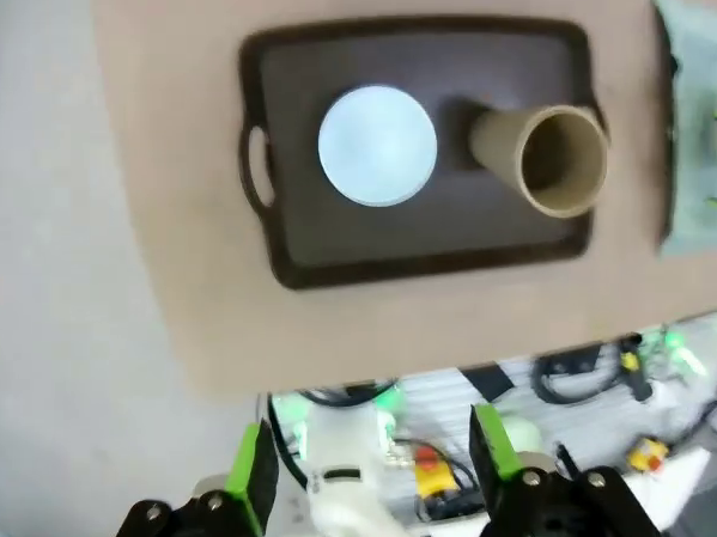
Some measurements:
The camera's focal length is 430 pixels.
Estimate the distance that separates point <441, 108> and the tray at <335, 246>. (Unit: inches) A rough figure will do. 8 in
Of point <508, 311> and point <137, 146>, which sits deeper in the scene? Point <508, 311>
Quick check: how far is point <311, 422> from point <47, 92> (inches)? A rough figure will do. 54 in
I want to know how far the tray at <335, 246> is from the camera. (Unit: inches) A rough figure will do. 20 in
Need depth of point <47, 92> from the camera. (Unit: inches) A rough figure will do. 45 in
